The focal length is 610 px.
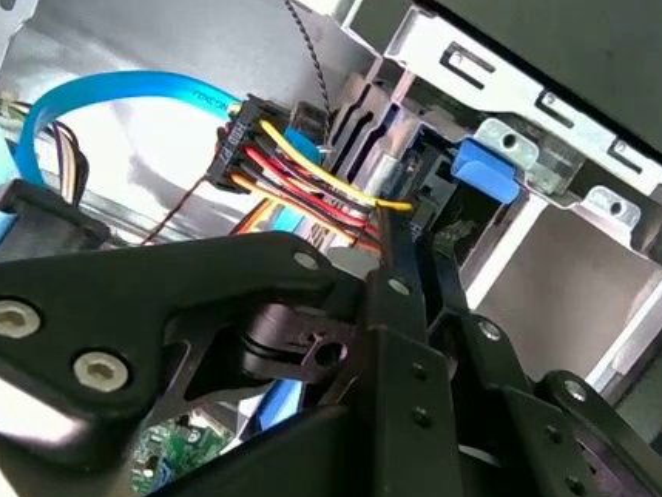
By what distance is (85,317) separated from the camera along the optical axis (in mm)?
76

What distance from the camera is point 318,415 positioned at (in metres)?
0.085

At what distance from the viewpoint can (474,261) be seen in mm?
166

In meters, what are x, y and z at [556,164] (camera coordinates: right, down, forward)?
(0.059, -0.022, 0.158)

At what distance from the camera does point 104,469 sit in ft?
0.229

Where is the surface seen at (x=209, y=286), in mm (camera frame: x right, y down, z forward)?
(-18, 6, 93)

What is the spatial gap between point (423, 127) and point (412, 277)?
0.050 meters

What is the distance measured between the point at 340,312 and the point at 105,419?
56 millimetres

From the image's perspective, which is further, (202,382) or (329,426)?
(202,382)

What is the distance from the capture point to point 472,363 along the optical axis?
0.360 ft

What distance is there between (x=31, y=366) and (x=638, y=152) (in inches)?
5.30

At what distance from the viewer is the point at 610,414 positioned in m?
0.109

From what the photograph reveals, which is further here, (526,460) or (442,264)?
(442,264)

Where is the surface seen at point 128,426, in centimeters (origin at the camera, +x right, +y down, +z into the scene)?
(-2.2, 2.0, 6.8)

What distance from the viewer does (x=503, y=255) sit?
164mm

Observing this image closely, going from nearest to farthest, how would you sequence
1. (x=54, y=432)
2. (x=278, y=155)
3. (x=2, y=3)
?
1. (x=54, y=432)
2. (x=278, y=155)
3. (x=2, y=3)

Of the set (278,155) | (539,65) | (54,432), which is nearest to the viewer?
(54,432)

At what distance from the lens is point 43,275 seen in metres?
0.079

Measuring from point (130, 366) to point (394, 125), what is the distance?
0.408 feet

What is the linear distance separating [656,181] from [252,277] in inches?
4.11

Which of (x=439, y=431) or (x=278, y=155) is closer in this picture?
(x=439, y=431)

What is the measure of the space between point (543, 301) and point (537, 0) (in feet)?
0.462

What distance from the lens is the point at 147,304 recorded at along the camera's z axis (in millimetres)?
83
